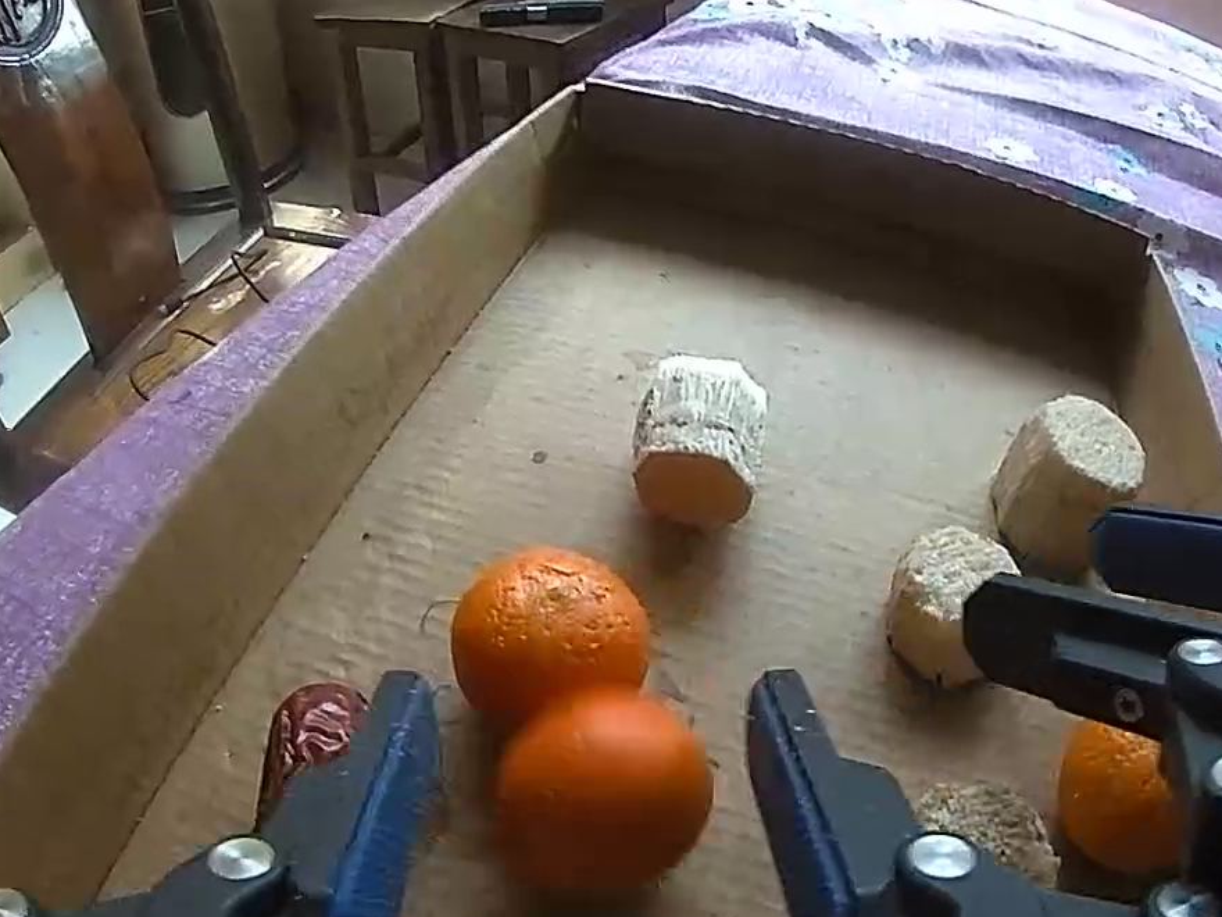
Left or right: which direction should I push the brown cardboard tray at (907, 299) to widen its gap from the photo's centre line?

right

Which way does the brown cardboard tray at (907, 299) travel if it's shoved outward, away from the photo's middle, left or right?

right

